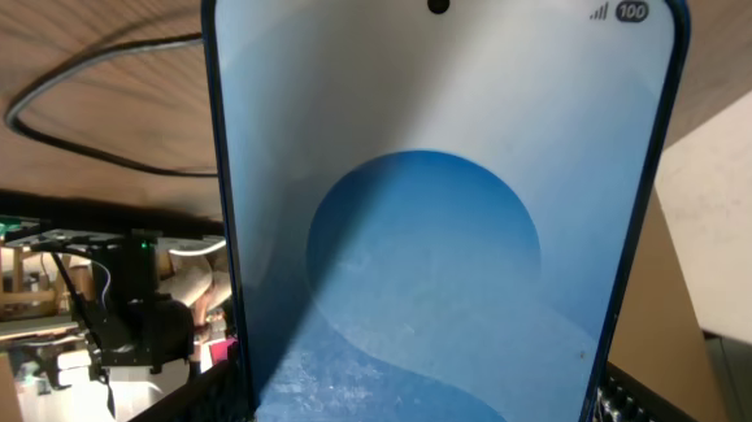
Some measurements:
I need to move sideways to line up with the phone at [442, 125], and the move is 0.005 metres right.
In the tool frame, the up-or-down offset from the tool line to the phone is 0.058 metres up.
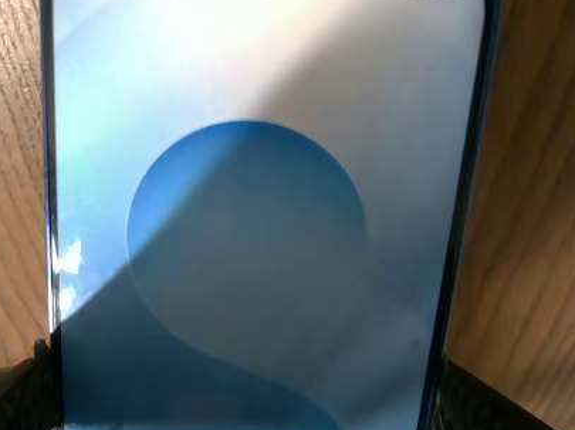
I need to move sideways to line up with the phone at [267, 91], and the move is 0.005 metres right.
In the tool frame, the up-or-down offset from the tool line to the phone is 0.059 metres up.
